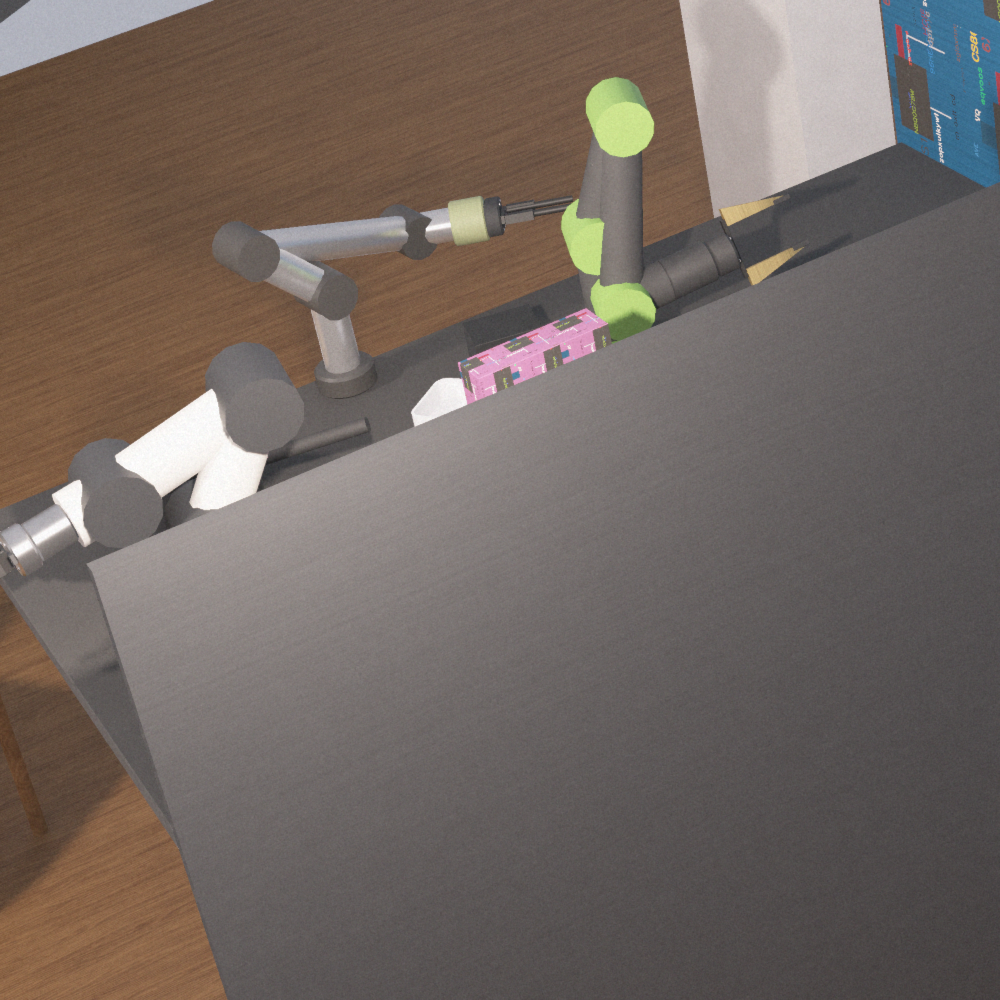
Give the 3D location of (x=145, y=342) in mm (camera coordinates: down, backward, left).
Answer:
(-371, -6304, 835)

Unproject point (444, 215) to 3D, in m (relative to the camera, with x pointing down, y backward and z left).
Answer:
(-0.439, -4.129, 0.086)

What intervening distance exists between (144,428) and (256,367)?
2.622 meters

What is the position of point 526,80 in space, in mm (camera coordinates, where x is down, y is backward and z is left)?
(-1125, -7179, -71)

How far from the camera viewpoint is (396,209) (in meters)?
4.153

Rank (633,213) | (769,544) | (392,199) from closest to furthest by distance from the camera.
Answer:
(769,544)
(633,213)
(392,199)

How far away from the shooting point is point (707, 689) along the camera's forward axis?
335.3 centimetres

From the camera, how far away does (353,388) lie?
396.3 centimetres

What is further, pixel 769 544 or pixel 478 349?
pixel 478 349

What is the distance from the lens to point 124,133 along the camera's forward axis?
7.386 meters

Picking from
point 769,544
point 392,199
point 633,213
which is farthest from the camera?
point 392,199

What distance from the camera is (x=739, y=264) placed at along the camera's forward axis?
12.620ft

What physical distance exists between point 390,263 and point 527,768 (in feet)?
10.751

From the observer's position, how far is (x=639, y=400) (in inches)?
122.79

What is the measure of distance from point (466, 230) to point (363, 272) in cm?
230.1

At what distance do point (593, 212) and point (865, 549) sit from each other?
0.707 metres

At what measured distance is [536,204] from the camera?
4.172m

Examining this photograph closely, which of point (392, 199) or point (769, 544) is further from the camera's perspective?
point (392, 199)

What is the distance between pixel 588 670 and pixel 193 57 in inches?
191.15

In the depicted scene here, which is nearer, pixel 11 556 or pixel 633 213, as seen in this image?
pixel 11 556

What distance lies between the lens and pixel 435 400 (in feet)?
12.761

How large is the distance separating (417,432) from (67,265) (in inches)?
153.50

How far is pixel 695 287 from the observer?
383.7 cm
